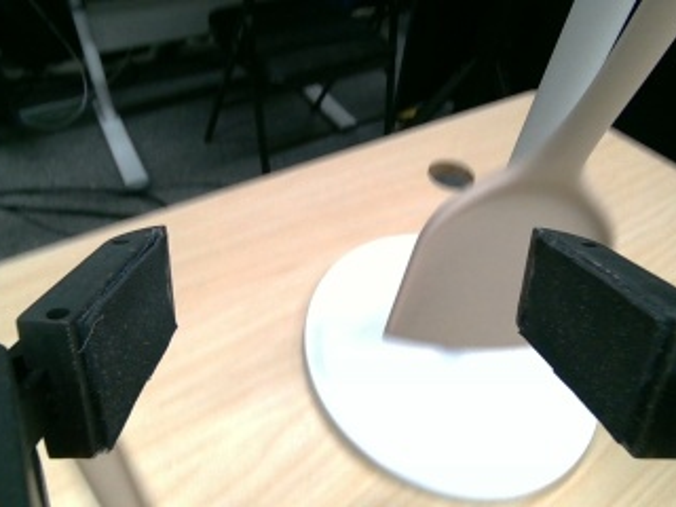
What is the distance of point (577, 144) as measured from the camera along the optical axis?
173mm

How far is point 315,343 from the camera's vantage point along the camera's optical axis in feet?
1.063

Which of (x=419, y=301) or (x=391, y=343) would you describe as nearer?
(x=419, y=301)

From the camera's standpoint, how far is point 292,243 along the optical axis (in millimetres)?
402

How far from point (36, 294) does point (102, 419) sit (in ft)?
1.078

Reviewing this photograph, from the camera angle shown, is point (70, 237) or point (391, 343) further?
point (70, 237)

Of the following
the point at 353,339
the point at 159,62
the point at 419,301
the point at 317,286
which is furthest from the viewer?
the point at 159,62

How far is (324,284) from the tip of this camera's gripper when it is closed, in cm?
25.0

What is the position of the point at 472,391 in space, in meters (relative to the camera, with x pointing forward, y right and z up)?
(0.312, 0.090, -0.093)

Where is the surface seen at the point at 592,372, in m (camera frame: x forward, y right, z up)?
(0.086, 0.047, -0.022)

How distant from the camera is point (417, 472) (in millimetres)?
273

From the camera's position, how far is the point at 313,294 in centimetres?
36.6

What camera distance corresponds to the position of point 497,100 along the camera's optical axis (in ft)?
4.978

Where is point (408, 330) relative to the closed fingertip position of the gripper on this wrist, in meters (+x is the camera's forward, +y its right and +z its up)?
(0.117, 0.030, -0.036)

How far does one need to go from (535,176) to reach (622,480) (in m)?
0.225

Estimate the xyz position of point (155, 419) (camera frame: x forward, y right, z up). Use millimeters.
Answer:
(286, -116, -106)

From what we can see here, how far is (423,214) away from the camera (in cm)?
44.5

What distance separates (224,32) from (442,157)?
3.026 feet

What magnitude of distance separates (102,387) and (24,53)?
2.062m

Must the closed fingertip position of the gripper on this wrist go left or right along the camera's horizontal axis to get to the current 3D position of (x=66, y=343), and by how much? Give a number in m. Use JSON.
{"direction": "left", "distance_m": 0.044}

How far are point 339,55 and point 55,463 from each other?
1.103 meters

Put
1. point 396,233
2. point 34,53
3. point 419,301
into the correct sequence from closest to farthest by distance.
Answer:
1. point 419,301
2. point 396,233
3. point 34,53

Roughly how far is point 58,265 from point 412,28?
1.273 m

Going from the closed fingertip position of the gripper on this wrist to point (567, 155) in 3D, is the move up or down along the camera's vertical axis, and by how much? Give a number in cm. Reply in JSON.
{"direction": "up", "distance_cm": 4.0}

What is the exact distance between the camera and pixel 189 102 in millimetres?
1705

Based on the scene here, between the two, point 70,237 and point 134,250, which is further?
point 70,237

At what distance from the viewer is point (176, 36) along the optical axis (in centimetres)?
149.6
